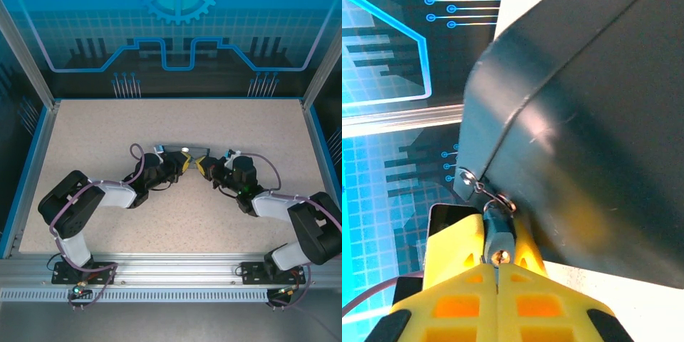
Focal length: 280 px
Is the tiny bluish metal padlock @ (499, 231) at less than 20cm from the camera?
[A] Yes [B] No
[A]
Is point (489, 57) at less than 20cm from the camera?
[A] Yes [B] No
[A]
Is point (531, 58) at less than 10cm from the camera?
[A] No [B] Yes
[B]
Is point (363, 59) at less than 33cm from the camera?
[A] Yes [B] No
[B]
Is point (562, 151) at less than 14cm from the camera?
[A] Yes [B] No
[A]
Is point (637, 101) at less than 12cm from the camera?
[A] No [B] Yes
[B]
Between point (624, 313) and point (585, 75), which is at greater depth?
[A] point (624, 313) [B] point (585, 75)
[A]
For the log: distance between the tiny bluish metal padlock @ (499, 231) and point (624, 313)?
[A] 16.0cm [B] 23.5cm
[B]
